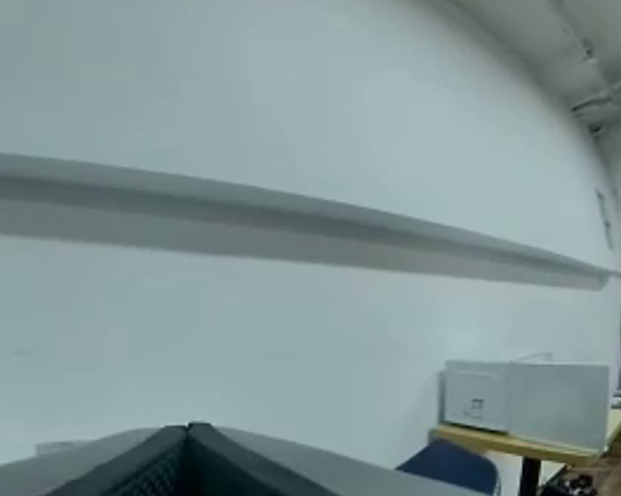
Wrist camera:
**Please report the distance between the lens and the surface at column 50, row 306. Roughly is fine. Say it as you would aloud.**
Six hundred seventy-one millimetres.

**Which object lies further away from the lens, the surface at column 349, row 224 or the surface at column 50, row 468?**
The surface at column 349, row 224.

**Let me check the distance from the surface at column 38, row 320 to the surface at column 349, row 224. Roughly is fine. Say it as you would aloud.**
One thousand fifteen millimetres.

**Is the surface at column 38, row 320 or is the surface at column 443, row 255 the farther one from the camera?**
The surface at column 443, row 255.

